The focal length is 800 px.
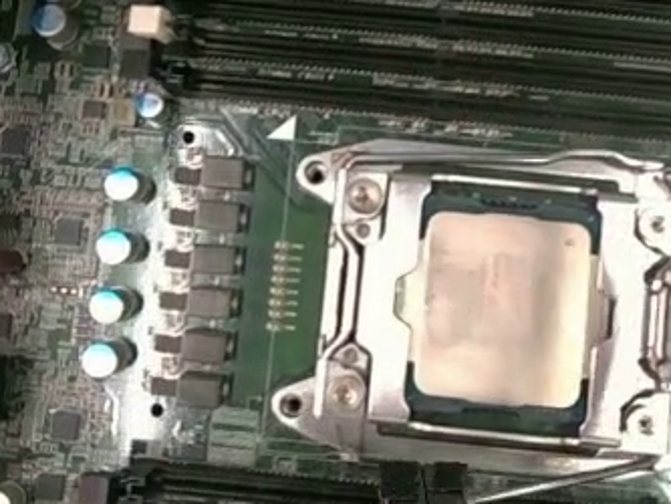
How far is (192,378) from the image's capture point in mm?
189

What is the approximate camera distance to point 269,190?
19.5cm

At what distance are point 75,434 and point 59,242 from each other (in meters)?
0.05

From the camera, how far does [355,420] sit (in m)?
0.19

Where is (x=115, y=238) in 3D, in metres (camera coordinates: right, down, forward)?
(-0.051, -0.003, 0.188)

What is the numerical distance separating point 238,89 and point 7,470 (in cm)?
10.6

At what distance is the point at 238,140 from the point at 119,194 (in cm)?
3.1

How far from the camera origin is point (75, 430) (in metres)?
0.20

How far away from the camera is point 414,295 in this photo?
186mm

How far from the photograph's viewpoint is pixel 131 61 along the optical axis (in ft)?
0.59

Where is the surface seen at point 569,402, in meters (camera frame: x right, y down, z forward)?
(0.054, 0.034, 0.184)

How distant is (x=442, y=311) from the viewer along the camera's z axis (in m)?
0.18

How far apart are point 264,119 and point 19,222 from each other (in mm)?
65

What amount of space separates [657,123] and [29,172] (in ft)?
0.50

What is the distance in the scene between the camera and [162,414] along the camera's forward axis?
195mm

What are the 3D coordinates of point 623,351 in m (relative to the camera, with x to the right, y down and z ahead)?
(0.066, 0.023, 0.183)

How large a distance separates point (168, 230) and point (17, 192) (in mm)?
39

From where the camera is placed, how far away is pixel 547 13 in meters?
0.19
